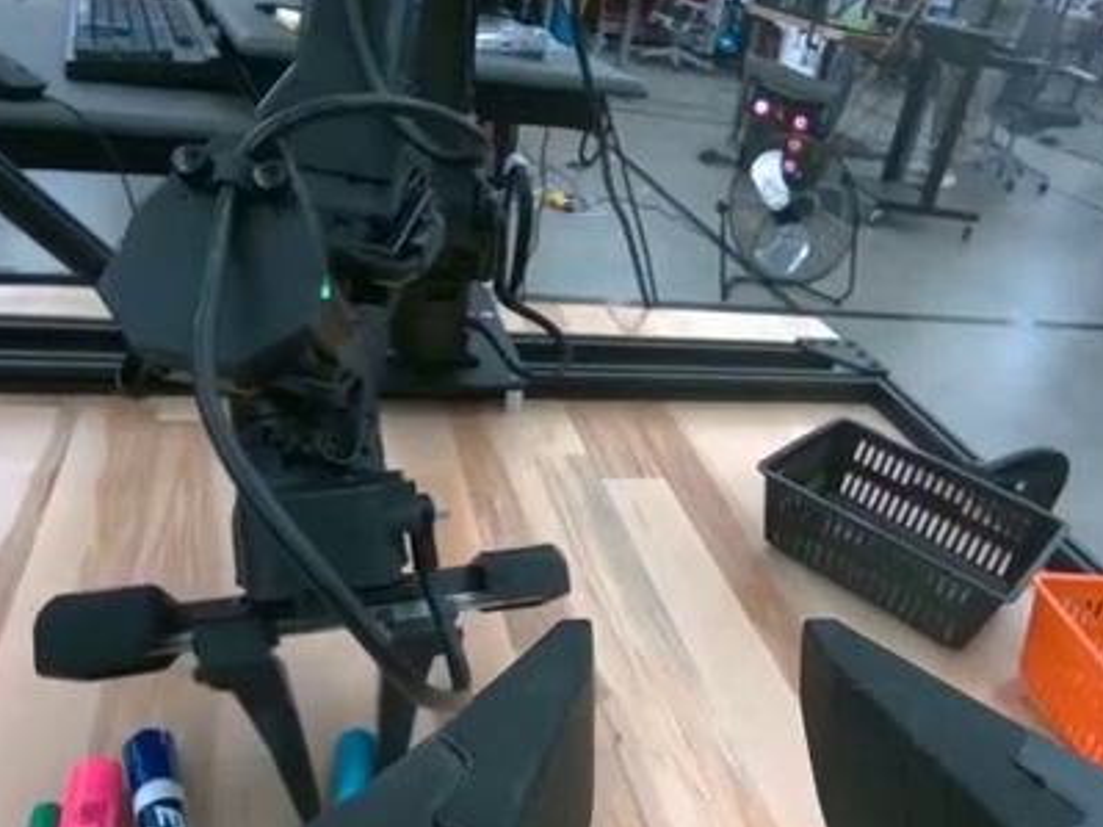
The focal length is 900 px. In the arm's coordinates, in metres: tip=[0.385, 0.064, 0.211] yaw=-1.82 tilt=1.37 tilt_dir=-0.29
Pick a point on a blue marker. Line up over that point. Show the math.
Blue marker: pixel (150, 750)
Where the gripper would land: below the image
Error right in the image ~ -0.141 m
Error up in the image ~ 0.145 m
Image right, in the arm's axes = (cos(yaw), sin(yaw)) = (cos(-1.82), sin(-1.82)) = (-0.247, -0.969)
Image up, in the arm's axes = (-sin(yaw), cos(yaw)) = (0.969, -0.247)
Move = error right * image right + error up * image up = -0.141 * (-0.247, -0.969) + 0.145 * (0.969, -0.247) = (0.175, 0.101) m
New position = tip + move = (0.385, 0.064) + (0.175, 0.101) = (0.560, 0.165) m
Distance to move = sqrt(0.175**2 + 0.101**2) = 0.202 m
Lined up already (within 0.02 m)? 0.202 >= 0.02, so no
